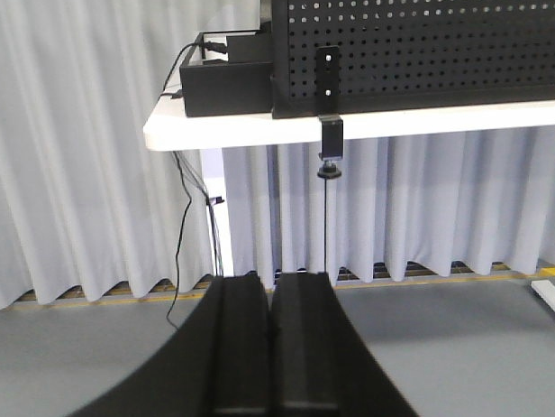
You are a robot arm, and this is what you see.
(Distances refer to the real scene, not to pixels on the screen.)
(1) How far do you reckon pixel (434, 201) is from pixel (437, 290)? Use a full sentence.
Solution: Pixel (434, 201) and pixel (437, 290) sit about 32.9 cm from each other.
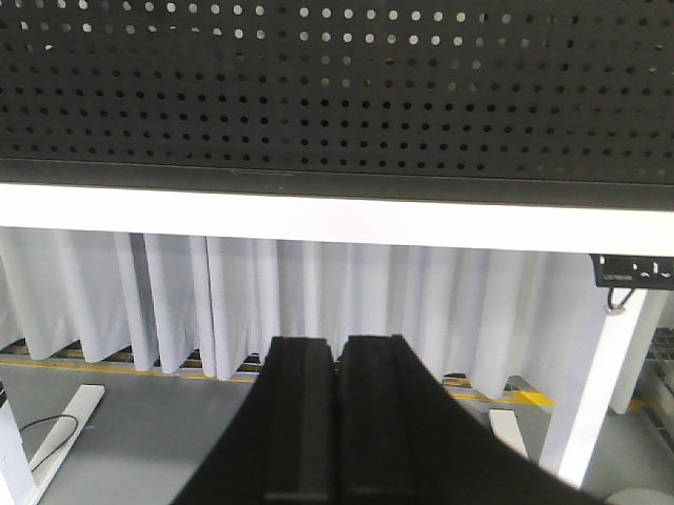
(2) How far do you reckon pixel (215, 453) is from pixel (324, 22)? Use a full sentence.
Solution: Pixel (215, 453) and pixel (324, 22) sit about 35.4 cm from each other.
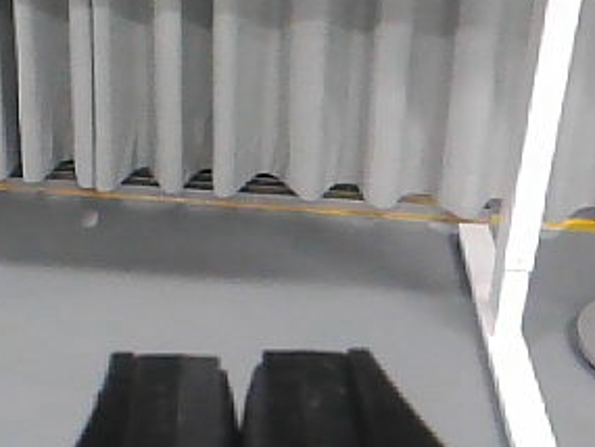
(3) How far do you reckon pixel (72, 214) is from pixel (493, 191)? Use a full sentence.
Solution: Pixel (72, 214) and pixel (493, 191) sit about 84.7 cm from each other.
